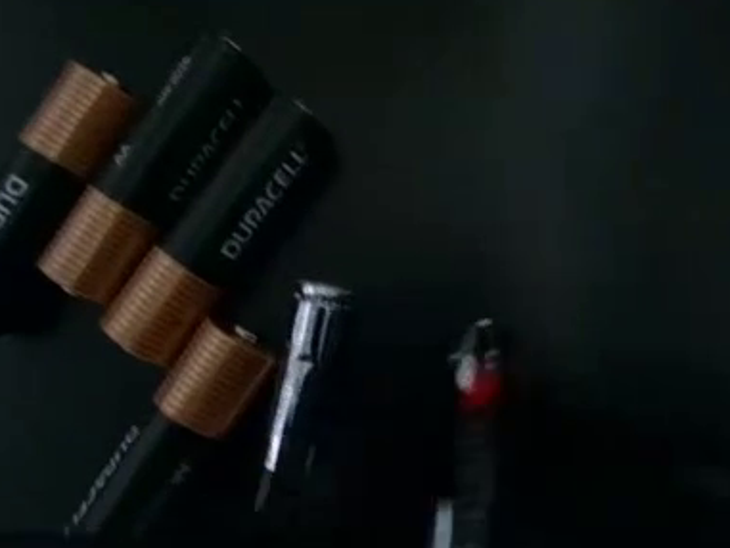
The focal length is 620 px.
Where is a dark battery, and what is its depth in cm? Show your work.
Location: (217, 91)
Edge pixels: (73, 293), (243, 54)
Size in the image = √((243 − 73)² + (293 − 54)²) = 293 px
Real size ≈ 4.8 cm
Depth = focal length × real size ÷ size in the image = 620 × 4.8 ÷ 293 = 10.2 cm
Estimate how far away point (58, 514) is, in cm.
10.5
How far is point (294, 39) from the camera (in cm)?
11.0
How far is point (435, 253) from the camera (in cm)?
10.8
